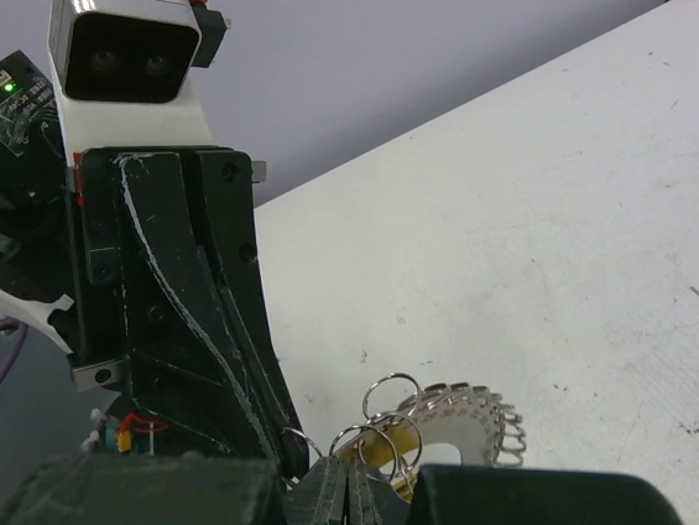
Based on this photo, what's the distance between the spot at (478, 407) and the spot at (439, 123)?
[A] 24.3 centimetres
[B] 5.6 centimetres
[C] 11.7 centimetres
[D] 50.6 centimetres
[D]
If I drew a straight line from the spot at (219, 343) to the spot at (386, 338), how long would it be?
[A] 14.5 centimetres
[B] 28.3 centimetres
[B]
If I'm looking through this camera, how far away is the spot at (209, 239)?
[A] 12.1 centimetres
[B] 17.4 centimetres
[B]
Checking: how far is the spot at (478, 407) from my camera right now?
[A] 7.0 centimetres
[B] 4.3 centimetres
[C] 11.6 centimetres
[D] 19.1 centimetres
[D]
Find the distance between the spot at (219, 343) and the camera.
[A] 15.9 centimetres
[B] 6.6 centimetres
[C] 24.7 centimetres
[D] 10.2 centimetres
[A]
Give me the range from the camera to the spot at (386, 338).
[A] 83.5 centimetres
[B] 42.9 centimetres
[B]
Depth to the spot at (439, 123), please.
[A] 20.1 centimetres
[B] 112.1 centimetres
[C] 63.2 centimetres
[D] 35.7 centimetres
[C]
